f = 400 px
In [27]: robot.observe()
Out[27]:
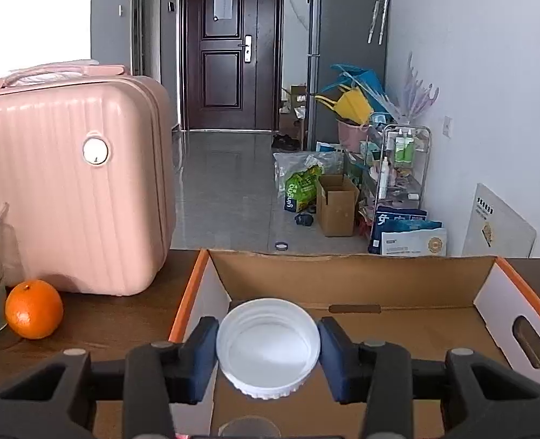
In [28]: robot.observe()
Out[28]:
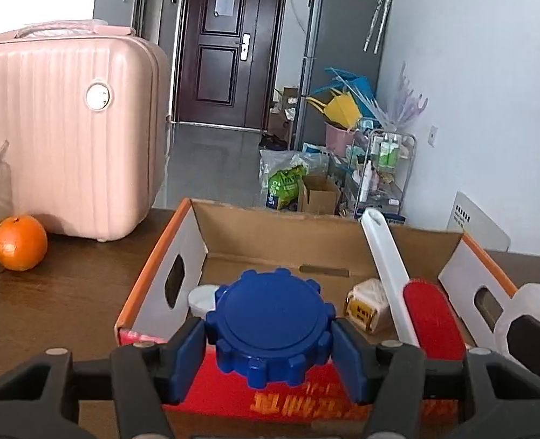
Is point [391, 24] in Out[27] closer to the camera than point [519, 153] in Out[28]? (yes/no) No
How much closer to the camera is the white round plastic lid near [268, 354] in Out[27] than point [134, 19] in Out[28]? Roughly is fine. 3.0 metres
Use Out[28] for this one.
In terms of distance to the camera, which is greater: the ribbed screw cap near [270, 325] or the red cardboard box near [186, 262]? The red cardboard box
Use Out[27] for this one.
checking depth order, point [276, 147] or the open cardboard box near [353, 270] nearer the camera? The open cardboard box near [353, 270]
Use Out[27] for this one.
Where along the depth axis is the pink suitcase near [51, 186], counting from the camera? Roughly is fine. 0.4 metres
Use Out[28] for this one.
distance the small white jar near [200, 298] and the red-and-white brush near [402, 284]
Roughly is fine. 0.2 metres
